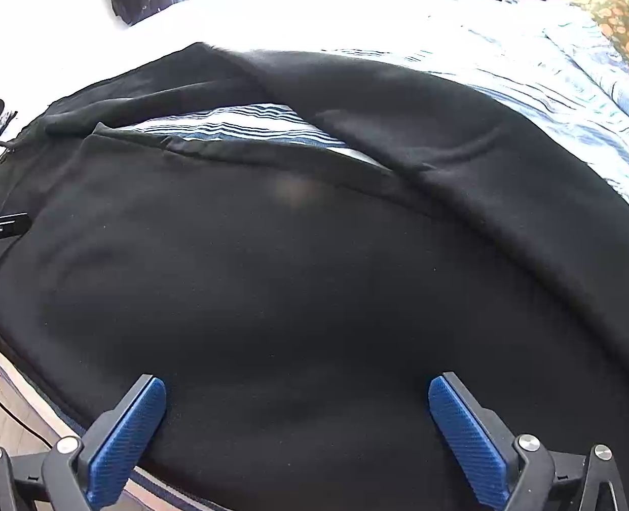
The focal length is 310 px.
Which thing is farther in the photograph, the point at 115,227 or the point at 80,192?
the point at 80,192

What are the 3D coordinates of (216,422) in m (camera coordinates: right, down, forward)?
(-0.037, 0.064, 0.103)

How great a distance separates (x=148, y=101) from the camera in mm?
260

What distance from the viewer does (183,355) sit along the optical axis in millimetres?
121

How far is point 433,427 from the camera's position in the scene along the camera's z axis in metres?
0.097

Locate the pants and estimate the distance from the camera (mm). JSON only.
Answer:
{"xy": [290, 293], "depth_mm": 136}

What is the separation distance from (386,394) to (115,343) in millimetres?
126

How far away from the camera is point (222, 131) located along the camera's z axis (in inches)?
8.30

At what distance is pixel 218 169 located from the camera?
7.39 inches

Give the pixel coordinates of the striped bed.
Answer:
(619,106)

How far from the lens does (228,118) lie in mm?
224

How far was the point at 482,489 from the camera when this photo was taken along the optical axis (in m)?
0.058

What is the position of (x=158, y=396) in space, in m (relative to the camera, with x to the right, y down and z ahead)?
(-0.061, 0.054, 0.102)

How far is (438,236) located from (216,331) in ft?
0.375

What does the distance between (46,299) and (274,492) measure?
0.582ft

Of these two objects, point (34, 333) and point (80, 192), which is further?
point (80, 192)

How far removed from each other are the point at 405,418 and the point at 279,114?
213mm

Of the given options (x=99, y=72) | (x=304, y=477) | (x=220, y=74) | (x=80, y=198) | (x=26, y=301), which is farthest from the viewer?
(x=99, y=72)

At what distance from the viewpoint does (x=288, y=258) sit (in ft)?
0.482
